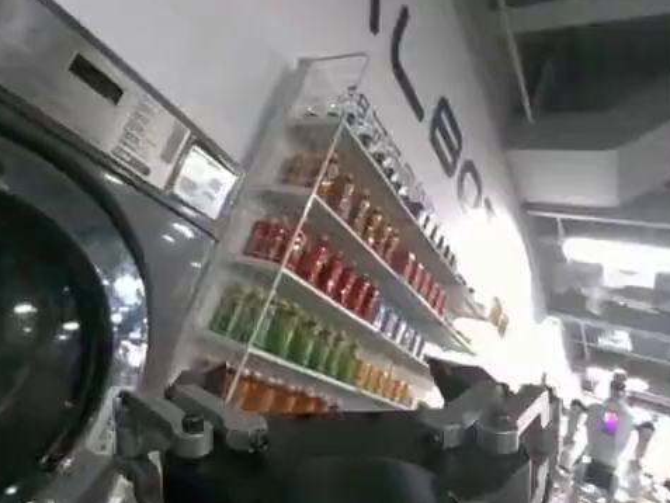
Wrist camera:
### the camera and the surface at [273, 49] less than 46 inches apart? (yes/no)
No

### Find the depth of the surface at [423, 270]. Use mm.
Around 3041 millimetres

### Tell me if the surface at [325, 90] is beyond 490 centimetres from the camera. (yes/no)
No

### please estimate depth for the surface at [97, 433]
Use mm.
Around 640 millimetres

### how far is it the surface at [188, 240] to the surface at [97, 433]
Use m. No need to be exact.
Around 0.31 metres

